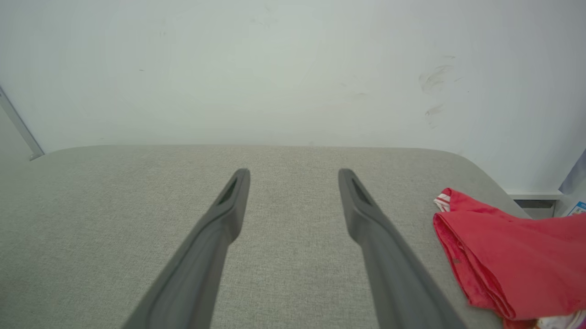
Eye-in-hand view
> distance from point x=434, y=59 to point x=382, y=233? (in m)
0.656 meters
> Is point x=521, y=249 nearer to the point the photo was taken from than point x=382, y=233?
no
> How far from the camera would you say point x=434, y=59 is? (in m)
0.559 meters
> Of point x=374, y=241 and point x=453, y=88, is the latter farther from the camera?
yes
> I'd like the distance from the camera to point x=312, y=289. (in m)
0.236 meters
